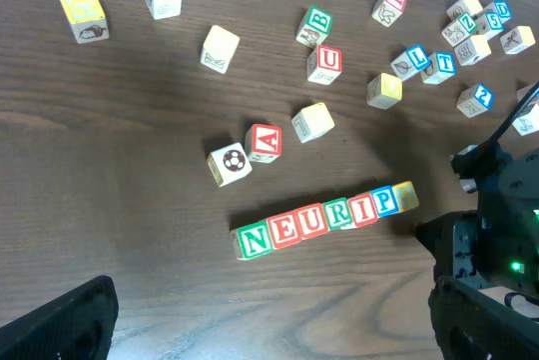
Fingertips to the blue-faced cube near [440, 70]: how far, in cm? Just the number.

43.6

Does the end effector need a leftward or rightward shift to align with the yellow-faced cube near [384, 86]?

right

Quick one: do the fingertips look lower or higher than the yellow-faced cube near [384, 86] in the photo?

Lower.

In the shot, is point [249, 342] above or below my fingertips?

Below.

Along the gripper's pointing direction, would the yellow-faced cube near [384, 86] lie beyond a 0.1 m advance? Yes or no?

Yes.

